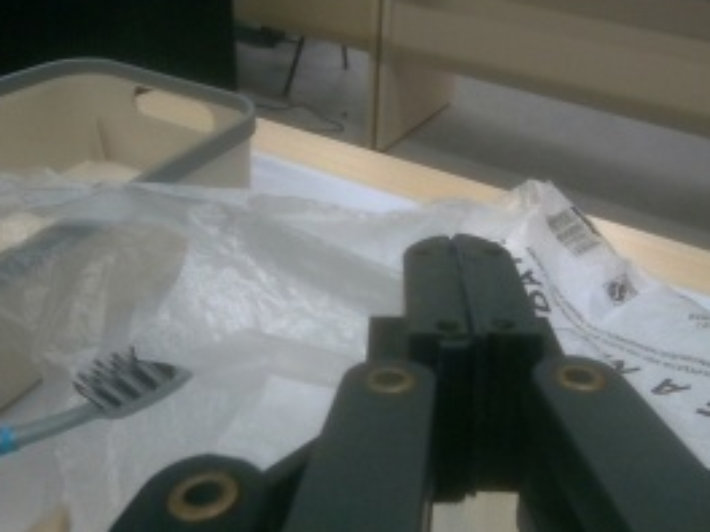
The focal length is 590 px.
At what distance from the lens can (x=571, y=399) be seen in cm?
6.5

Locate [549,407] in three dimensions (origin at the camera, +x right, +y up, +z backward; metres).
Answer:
(0.022, -0.016, -0.064)

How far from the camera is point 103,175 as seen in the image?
19.62 inches

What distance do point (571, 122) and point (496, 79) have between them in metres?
0.796

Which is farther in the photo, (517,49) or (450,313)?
(517,49)

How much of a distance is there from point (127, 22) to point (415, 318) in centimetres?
137.3

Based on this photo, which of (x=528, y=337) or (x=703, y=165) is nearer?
(x=528, y=337)

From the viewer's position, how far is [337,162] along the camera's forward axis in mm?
571

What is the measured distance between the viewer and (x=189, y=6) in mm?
1361

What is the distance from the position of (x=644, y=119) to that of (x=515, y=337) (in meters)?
1.647

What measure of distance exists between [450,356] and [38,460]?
0.283 meters

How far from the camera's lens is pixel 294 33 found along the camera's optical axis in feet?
6.292

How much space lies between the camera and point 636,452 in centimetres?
5.5

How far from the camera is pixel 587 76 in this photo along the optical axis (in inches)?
59.15

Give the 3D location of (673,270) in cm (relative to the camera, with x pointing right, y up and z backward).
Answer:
(25.4, -0.3, -44.7)

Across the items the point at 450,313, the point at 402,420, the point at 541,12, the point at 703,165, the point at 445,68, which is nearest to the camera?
the point at 402,420

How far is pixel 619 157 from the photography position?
2.076 meters

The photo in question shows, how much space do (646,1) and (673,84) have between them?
219 mm

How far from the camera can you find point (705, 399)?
24.3cm

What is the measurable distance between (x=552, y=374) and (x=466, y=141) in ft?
7.037

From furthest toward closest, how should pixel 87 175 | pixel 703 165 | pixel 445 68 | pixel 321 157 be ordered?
pixel 703 165 → pixel 445 68 → pixel 321 157 → pixel 87 175

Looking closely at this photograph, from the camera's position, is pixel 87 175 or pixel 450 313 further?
pixel 87 175

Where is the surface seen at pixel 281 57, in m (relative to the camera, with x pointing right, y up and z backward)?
(-0.336, 0.959, -2.688)
